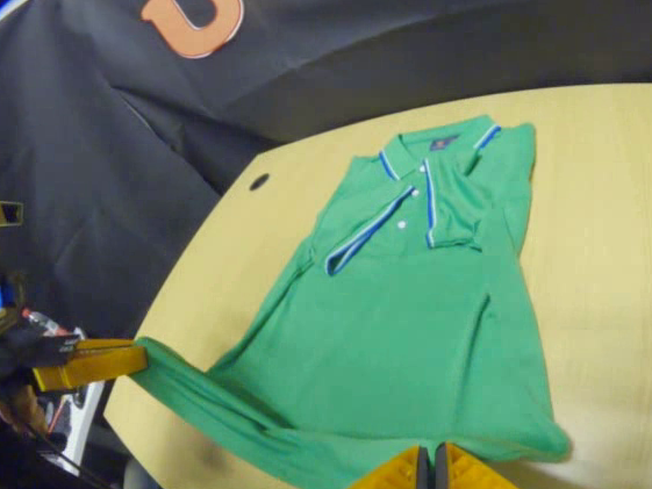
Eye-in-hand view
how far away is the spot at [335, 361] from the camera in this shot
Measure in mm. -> 329 mm
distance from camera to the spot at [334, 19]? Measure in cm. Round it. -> 53 cm
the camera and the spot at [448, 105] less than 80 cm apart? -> yes
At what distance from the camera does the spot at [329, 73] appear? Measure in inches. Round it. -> 25 in
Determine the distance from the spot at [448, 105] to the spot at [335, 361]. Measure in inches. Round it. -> 20 in
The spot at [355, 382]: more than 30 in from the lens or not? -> no
